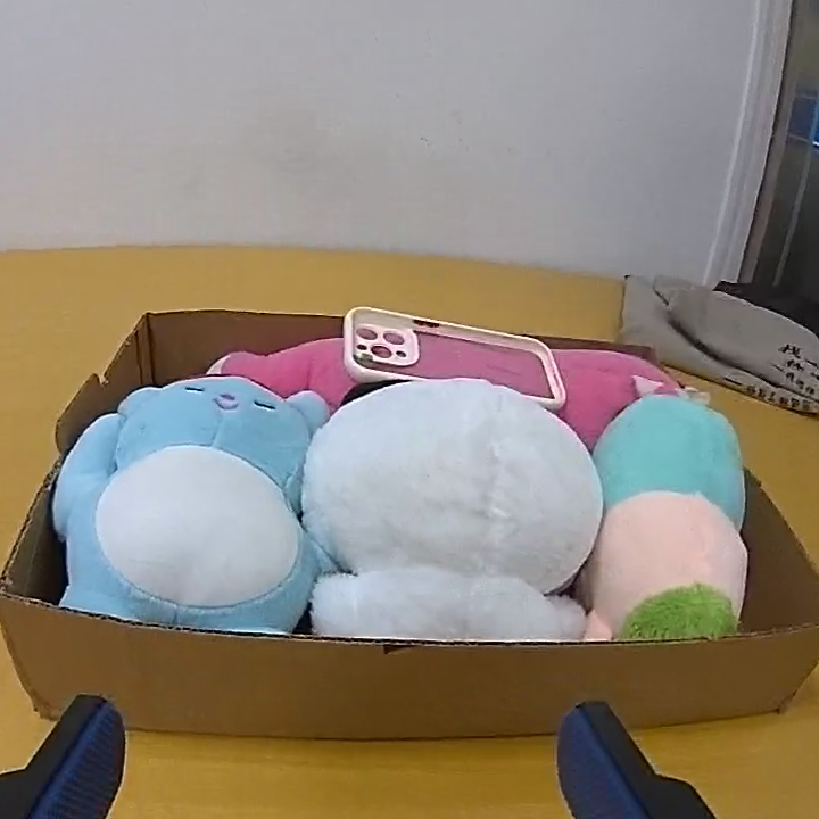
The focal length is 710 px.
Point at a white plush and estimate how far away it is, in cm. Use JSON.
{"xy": [463, 480], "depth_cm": 31.3}
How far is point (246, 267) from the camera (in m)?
0.893
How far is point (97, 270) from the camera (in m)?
0.867
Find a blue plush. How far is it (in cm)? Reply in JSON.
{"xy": [179, 495], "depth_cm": 31.9}
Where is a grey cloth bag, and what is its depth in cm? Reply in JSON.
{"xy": [717, 336], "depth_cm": 77.5}
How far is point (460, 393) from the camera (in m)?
0.339
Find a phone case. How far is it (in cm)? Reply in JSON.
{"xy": [388, 346], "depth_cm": 43.9}
